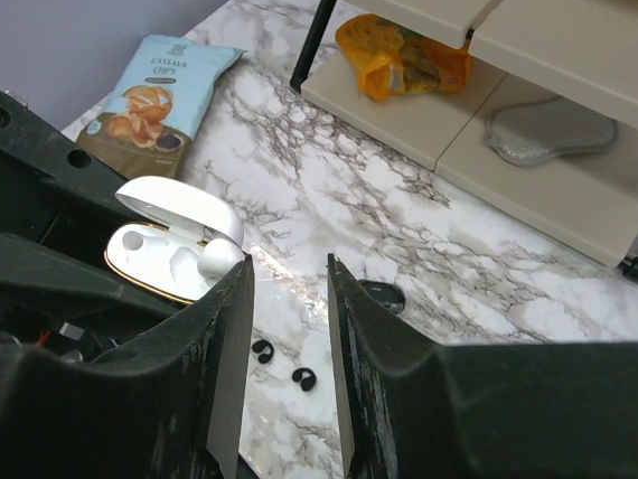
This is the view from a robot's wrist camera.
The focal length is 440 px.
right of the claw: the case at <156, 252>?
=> nope
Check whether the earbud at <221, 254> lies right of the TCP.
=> nope
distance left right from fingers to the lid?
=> left: 4.2 centimeters
